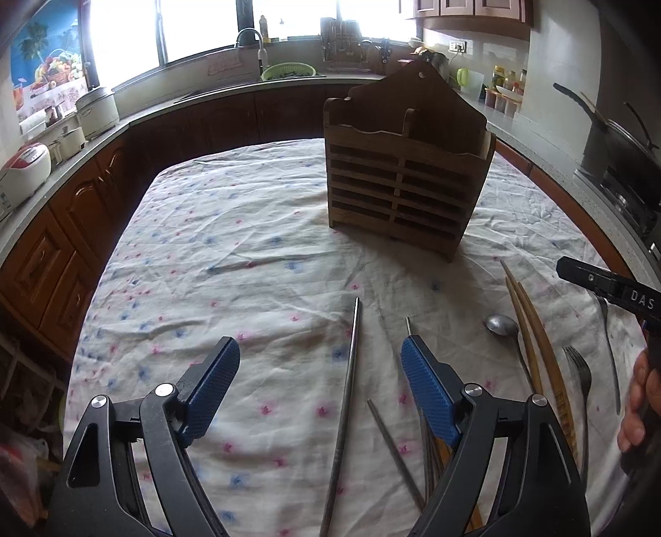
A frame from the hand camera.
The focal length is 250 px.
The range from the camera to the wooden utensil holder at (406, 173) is 19.9 cm.
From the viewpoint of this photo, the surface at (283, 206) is 30.7 cm away.
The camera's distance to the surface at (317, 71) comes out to 123.1 cm.
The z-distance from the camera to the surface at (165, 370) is 17.0 cm.
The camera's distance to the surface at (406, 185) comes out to 20.8 cm.
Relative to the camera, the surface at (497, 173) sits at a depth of 38.8 cm.
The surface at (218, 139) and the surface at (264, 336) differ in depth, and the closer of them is the surface at (264, 336).
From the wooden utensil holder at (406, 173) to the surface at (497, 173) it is 35.6 cm.
